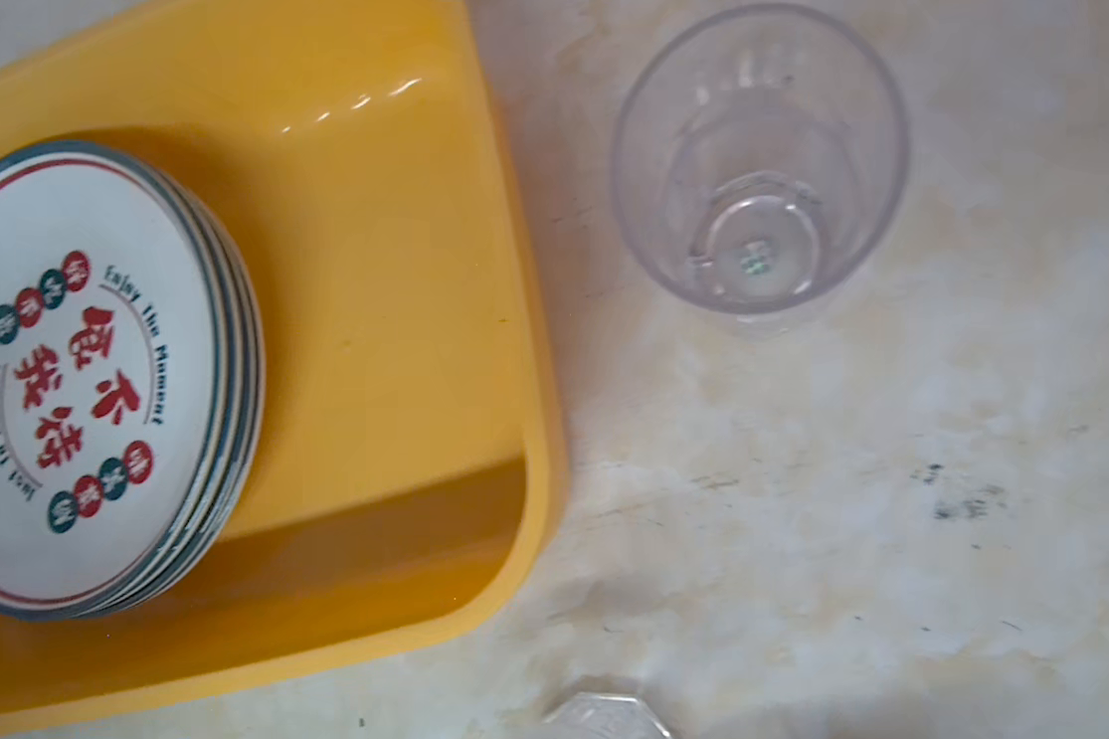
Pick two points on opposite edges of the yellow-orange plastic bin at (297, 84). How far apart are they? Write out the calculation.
Actual span ~ 25.1 cm
Opposite edges: (72, 38), (217, 692)
Apparent span = sqrt((217 - 72)**2 + (692 - 38)**2) = 670 px
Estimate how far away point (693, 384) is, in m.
0.279
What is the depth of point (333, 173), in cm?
31.6
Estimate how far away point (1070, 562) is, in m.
0.244
